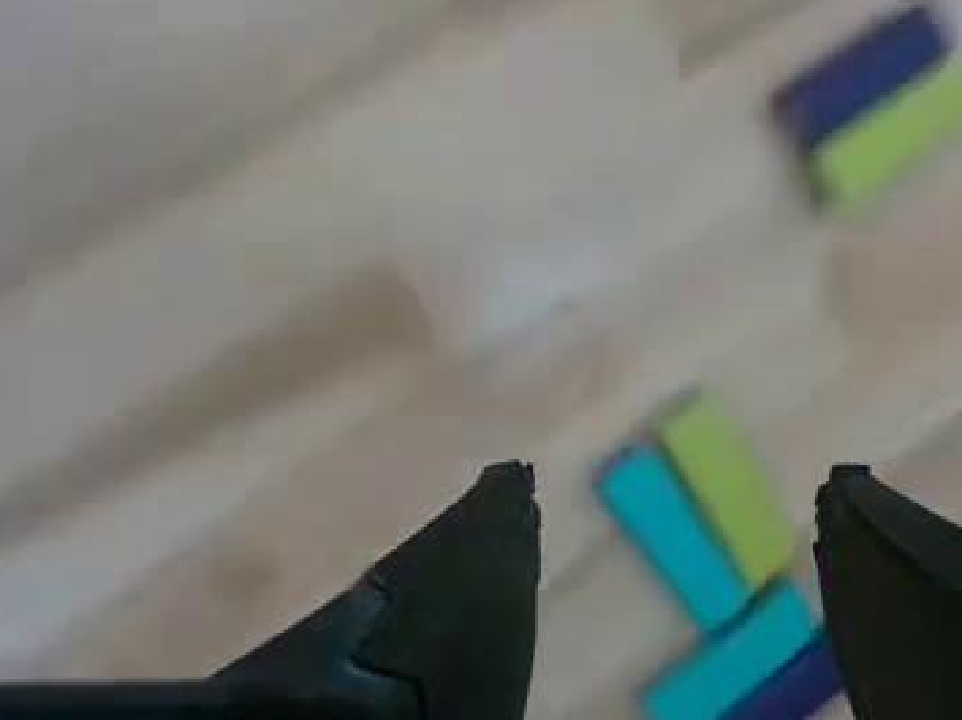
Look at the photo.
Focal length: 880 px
Suppose a robot must pull the purple bar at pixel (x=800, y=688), not push it, so it lines up with the image centre. Which side of the purple bar should the gripper hold, left or right?
Answer: left
Is the left half of the image free of the purple bar?
Answer: yes
If the image is revealed gradually from the bottom up, which of the yellow-green block at pixel (x=721, y=474) or the purple bar appears first?
Answer: the purple bar
If this photo were mirrored left to right, would the yellow-green block at pixel (x=721, y=474) end up on the right half?
Answer: no
